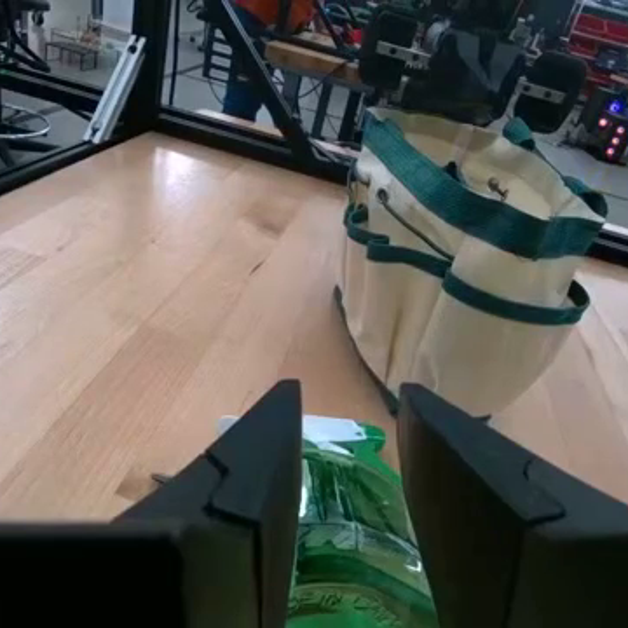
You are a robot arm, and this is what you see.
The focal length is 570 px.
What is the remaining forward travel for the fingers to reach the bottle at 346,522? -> 0.07 m ahead.
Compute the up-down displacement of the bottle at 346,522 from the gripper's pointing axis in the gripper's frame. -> 0.09 m down relative to the gripper axis.
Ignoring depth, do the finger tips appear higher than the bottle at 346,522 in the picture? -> Yes.
